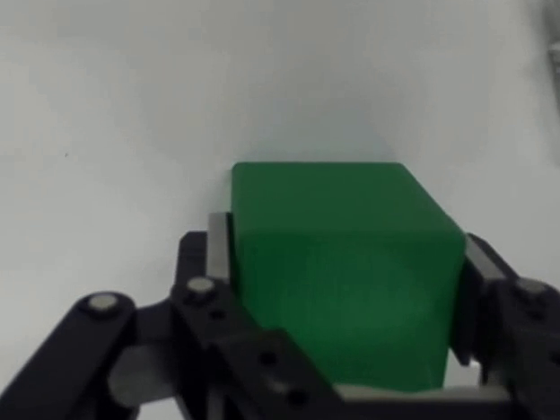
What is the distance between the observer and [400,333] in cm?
15.1

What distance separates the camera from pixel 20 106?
0.164 meters

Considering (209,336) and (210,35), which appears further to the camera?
(210,35)

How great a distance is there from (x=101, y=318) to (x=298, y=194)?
0.065 meters

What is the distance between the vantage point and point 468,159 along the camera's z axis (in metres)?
0.185

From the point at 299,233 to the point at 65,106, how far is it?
3.04 inches

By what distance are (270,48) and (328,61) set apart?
1.6cm

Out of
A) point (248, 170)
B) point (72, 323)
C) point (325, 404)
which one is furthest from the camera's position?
point (248, 170)

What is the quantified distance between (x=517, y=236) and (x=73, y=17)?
145mm

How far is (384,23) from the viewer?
6.56 inches

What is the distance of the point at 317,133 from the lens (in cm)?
17.7

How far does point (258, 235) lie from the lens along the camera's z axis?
139 mm

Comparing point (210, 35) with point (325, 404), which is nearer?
point (325, 404)

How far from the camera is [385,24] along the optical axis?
0.167 m

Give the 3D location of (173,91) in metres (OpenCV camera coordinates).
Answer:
(-0.030, -0.033, 0.168)

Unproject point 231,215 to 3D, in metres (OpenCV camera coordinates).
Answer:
(-0.014, 0.002, 0.168)

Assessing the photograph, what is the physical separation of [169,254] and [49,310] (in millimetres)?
44

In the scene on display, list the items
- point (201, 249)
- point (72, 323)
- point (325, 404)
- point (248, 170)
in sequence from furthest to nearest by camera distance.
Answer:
point (248, 170) → point (201, 249) → point (72, 323) → point (325, 404)

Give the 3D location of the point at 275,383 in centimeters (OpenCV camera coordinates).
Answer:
(-0.1, 2.5, 9.1)

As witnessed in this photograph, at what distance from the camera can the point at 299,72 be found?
0.556 feet

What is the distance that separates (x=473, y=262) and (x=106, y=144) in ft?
0.332

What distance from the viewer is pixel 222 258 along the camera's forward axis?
0.144 meters

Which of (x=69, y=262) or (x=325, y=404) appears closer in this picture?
(x=325, y=404)
